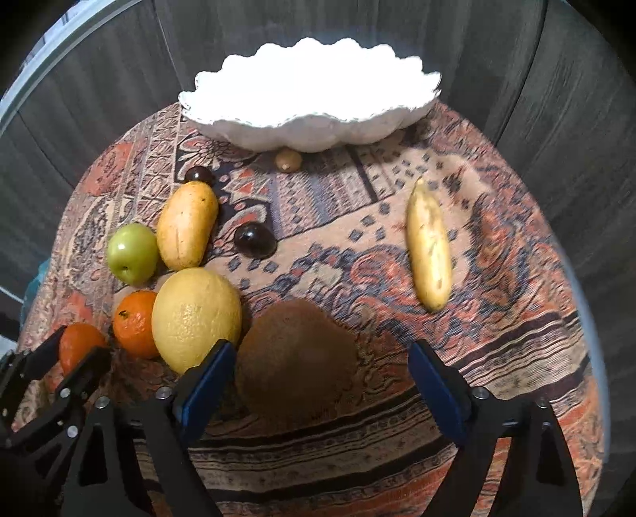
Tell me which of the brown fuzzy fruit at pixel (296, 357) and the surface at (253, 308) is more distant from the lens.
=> It's the surface at (253, 308).
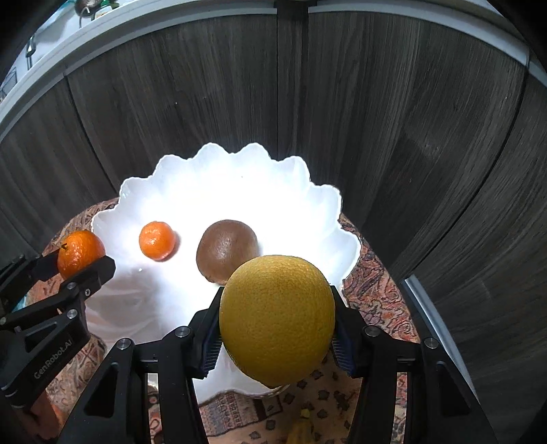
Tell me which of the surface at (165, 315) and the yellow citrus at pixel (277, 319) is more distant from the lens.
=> It's the surface at (165, 315).
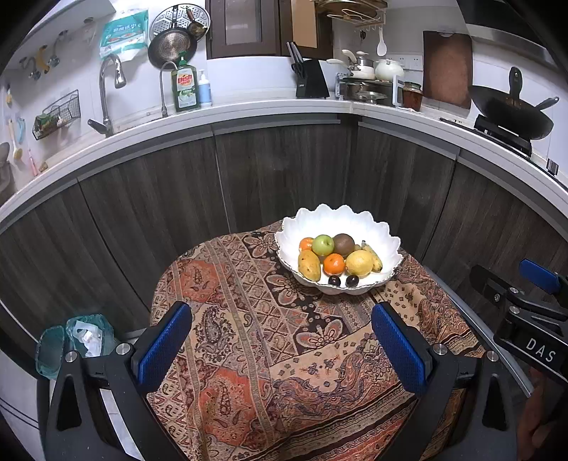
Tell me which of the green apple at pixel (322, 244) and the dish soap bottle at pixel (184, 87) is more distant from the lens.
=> It's the dish soap bottle.
